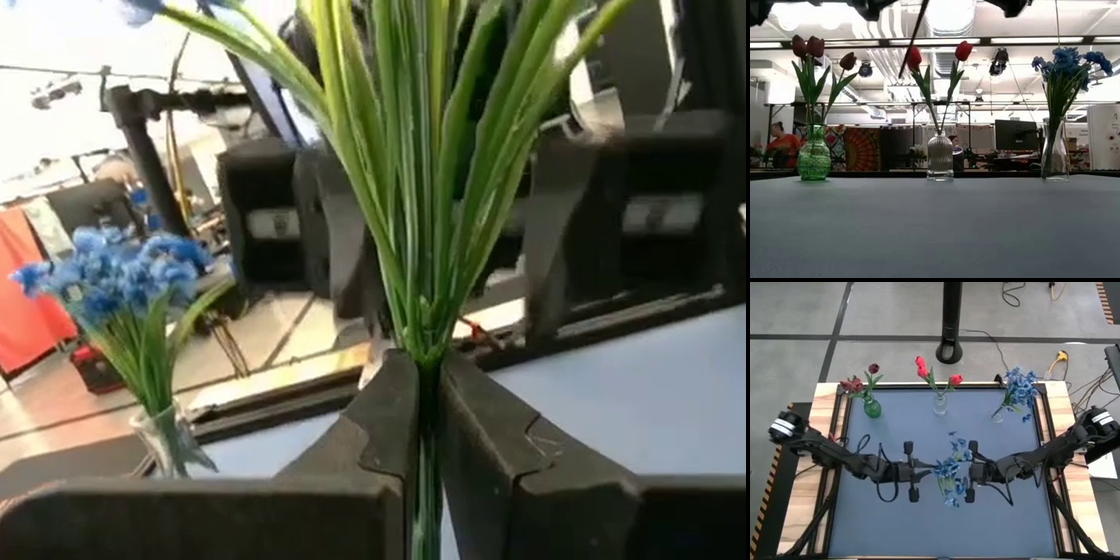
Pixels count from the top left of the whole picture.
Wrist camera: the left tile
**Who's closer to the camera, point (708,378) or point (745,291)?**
Point (708,378) and point (745,291) differ in depth, and the closer of them is point (708,378).

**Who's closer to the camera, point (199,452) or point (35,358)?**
Point (199,452) and point (35,358) differ in depth, and the closer of them is point (199,452).

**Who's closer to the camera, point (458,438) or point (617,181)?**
Point (458,438) and point (617,181) differ in depth, and the closer of them is point (458,438).

